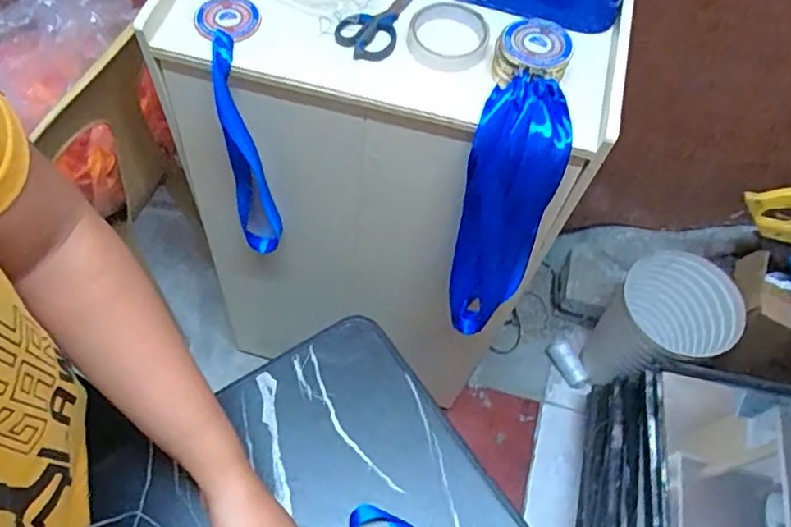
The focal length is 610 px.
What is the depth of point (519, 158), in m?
0.693
